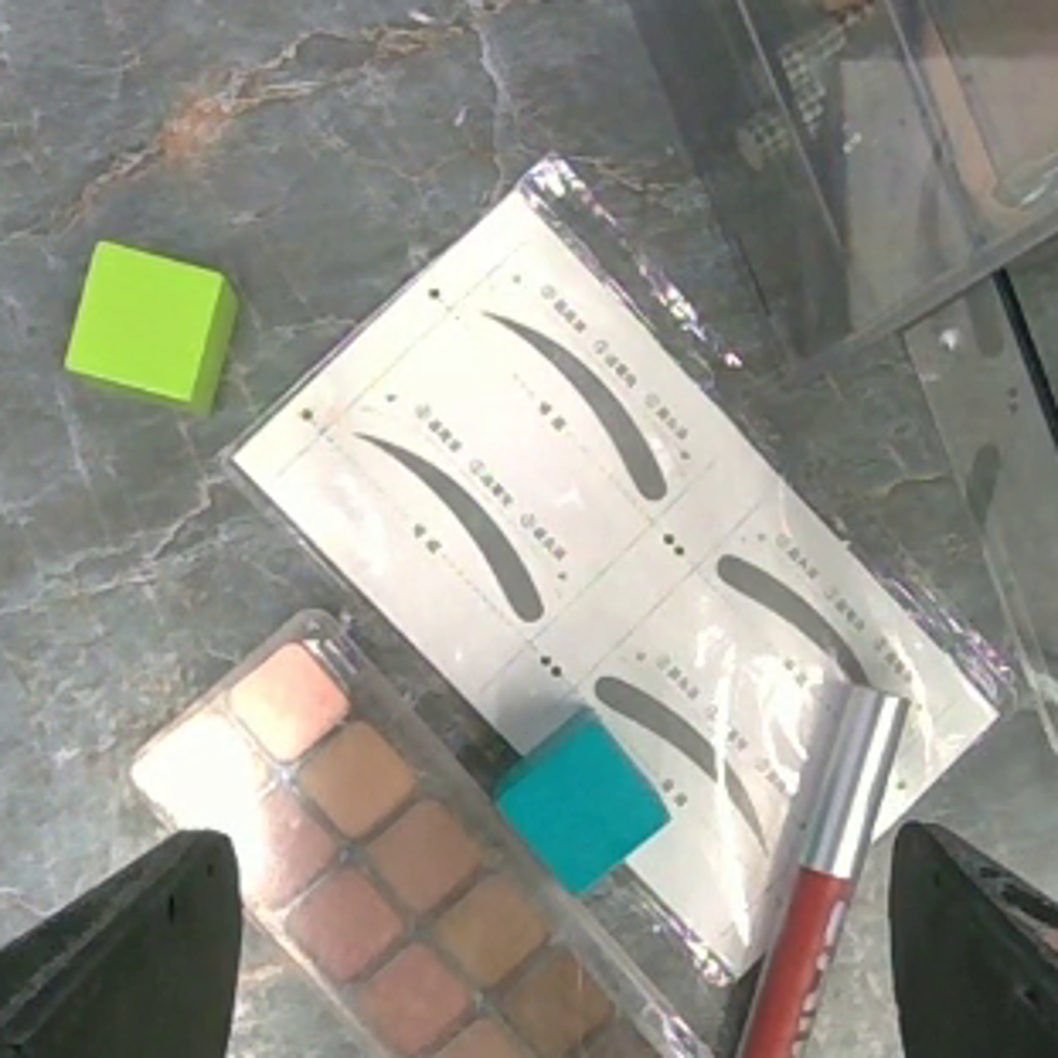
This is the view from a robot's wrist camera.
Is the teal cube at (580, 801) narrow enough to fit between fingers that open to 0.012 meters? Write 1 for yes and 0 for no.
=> 0
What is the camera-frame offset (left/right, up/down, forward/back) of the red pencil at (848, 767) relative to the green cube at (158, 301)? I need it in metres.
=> 0.134 meters to the right, 0.088 meters down, 0.034 meters forward
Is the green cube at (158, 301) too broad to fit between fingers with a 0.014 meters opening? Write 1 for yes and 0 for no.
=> 1
